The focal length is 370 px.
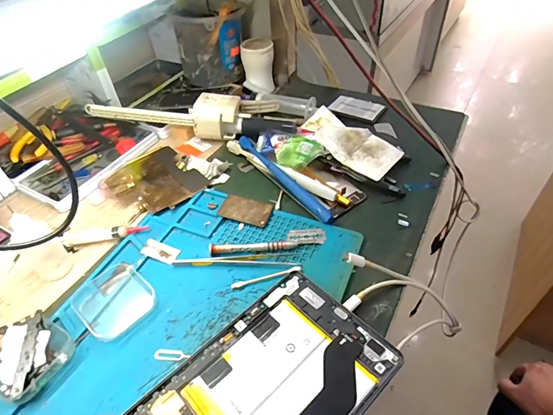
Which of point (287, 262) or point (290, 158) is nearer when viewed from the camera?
point (287, 262)

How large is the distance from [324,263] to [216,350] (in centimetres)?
13.7

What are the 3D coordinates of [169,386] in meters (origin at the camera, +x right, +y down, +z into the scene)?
(-0.087, 0.146, 0.298)

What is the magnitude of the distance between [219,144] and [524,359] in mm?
1039

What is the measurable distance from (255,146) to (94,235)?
234mm

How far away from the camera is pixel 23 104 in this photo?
578 millimetres

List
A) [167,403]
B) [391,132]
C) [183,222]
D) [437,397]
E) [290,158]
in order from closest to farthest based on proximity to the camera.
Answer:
[167,403], [183,222], [290,158], [391,132], [437,397]

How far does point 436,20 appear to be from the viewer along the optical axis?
6.656 ft

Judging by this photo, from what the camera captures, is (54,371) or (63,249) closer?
(54,371)

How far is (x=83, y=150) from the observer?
54.1 centimetres

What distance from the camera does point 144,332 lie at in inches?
13.32

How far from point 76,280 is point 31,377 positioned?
108 millimetres

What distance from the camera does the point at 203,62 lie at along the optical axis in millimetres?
609

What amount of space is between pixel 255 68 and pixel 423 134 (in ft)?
0.973

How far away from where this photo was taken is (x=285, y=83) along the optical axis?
650 millimetres

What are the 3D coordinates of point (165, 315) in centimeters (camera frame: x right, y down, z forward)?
(-10.6, 10.3, 35.0)

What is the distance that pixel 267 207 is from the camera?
43.9 cm

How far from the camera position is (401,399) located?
998 millimetres

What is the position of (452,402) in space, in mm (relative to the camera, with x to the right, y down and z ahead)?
(467, 517, 975)

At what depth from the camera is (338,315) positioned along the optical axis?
1.093 ft

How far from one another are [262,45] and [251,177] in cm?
25.2

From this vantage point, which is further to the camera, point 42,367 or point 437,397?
point 437,397

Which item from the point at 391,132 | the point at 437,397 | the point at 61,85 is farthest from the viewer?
the point at 437,397
